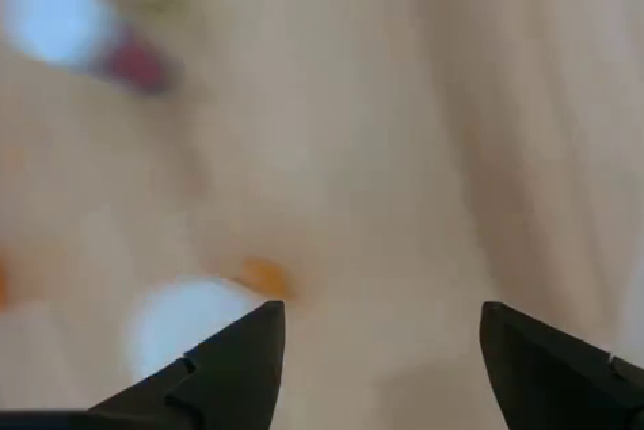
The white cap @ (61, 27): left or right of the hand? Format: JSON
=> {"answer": "left"}
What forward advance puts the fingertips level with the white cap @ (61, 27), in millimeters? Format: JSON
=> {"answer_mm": 55}
